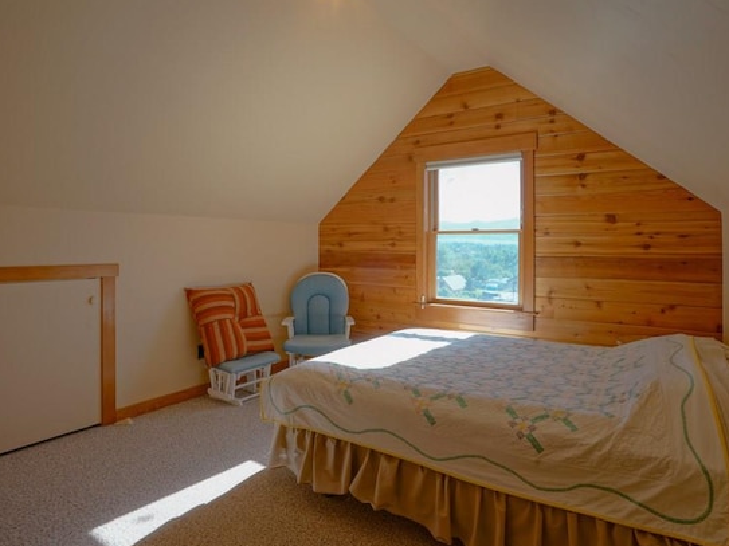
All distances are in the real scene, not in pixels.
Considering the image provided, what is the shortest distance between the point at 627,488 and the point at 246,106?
114 inches

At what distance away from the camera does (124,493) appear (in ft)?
7.57

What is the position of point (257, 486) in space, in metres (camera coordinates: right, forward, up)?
(-0.56, 2.36, -1.12)

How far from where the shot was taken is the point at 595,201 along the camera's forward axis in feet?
10.6

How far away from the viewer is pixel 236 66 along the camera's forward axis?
268 centimetres

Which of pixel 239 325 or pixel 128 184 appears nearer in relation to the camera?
pixel 128 184

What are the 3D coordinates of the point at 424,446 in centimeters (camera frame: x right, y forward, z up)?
(25, 183, -72)

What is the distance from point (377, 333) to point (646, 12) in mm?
3511

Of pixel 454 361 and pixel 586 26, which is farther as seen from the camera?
pixel 454 361

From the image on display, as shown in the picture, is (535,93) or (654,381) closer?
(654,381)

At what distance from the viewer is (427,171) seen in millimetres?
4063

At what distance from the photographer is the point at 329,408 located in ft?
6.96

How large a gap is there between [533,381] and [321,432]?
1037 millimetres

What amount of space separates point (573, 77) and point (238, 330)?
2950mm

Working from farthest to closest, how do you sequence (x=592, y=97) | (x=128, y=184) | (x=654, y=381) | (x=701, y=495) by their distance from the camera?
(x=128, y=184), (x=592, y=97), (x=654, y=381), (x=701, y=495)

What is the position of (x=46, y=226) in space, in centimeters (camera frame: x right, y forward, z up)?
(-199, 286, 29)

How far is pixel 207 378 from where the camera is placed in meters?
3.87

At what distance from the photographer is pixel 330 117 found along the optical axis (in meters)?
3.54

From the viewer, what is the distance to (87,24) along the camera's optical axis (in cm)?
207

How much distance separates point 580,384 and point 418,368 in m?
0.77

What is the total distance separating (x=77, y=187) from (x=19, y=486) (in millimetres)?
1699

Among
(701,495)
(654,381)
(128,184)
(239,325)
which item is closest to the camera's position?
(701,495)

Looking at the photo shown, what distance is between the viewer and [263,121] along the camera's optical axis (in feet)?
10.5
